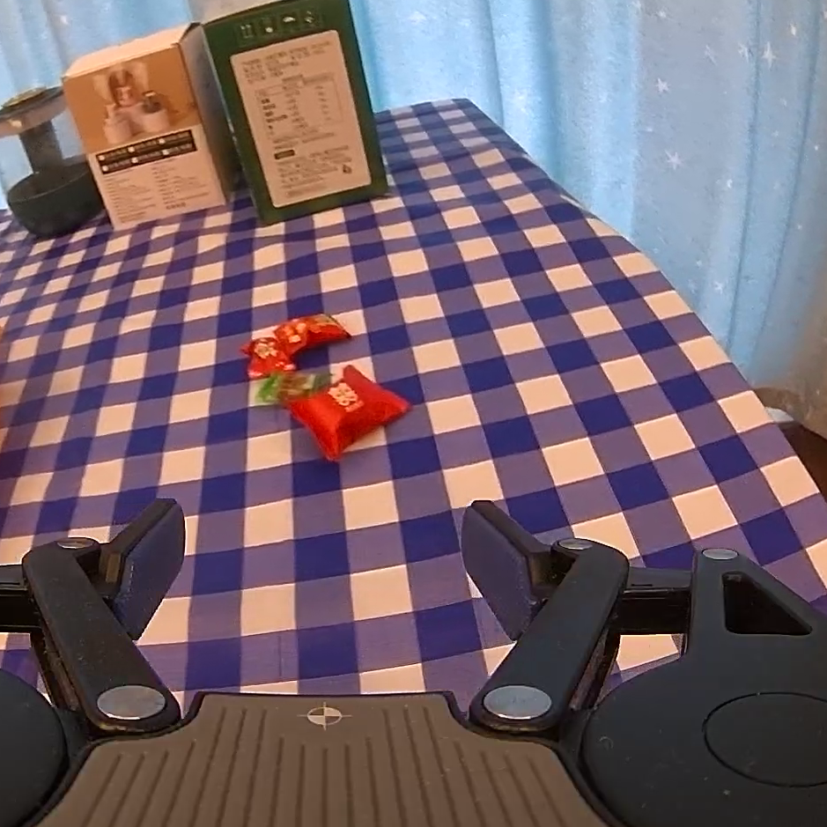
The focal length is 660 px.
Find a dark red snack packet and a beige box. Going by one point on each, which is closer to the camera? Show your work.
Dark red snack packet: pixel (351, 407), depth: about 37.1 cm
Beige box: pixel (156, 136), depth: about 63.0 cm
Comparison: 37.1 < 63.0
Closer: dark red snack packet
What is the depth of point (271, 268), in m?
0.546
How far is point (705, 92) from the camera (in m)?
0.724
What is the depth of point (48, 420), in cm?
45.7
